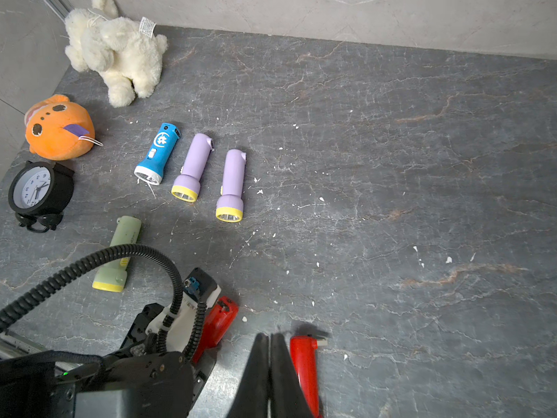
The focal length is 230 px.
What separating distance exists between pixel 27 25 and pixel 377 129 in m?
0.87

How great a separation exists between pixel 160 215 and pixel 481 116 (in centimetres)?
60.4

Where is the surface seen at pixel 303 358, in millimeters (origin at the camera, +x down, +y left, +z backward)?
(191, -34, -323)

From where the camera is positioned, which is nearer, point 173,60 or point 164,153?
point 164,153

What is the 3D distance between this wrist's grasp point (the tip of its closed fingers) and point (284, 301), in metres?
0.29

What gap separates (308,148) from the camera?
17.39 inches

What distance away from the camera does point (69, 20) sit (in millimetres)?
485

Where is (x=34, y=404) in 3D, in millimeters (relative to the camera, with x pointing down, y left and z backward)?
(132, 177, -164)

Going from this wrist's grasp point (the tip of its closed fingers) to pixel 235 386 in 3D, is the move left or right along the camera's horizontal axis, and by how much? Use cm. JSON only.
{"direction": "left", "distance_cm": 6.3}

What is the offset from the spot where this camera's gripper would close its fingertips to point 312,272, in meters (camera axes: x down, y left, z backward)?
(0.045, -0.056, -0.284)

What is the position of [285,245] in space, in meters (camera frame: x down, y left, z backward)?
(0.057, -0.011, -0.397)

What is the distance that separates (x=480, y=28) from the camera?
42.3 centimetres

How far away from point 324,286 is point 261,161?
0.24 metres

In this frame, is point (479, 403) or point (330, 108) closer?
point (479, 403)

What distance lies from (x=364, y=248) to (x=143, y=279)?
38.4 cm

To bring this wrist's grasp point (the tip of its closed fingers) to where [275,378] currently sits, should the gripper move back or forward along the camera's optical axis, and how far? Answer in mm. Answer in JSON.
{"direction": "back", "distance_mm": 25}

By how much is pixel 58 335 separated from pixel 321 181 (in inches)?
20.88

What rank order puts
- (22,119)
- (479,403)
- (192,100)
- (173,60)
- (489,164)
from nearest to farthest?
(479,403), (489,164), (192,100), (173,60), (22,119)

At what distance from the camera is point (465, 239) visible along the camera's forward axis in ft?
1.20

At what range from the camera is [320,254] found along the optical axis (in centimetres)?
38.6

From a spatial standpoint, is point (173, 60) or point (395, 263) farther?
point (173, 60)

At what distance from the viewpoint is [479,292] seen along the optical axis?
0.34 m

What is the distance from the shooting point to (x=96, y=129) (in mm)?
522

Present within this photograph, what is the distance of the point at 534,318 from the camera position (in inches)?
12.95

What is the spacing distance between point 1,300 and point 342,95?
2.481ft

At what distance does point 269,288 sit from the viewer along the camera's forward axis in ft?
1.25

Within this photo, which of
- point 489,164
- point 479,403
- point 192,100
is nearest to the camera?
point 479,403
